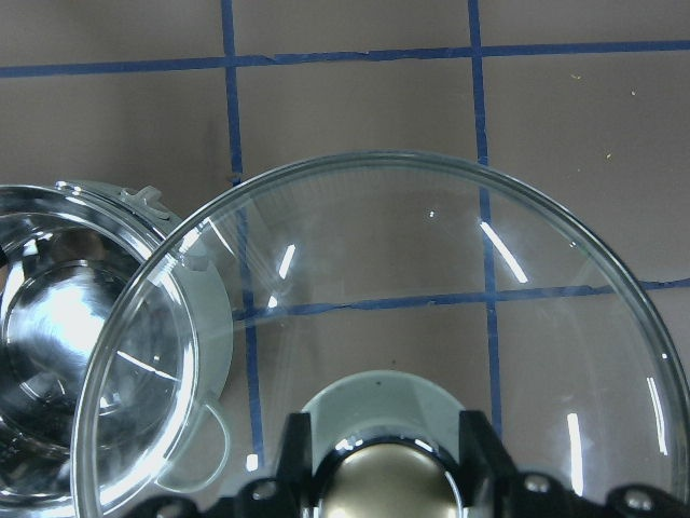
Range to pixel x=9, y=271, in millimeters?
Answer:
409 millimeters
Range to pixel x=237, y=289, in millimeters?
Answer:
460 millimeters
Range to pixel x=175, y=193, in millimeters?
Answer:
465 millimeters
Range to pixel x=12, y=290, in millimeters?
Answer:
414 millimeters
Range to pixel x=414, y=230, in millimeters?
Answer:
472 millimeters
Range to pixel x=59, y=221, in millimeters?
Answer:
378 millimeters
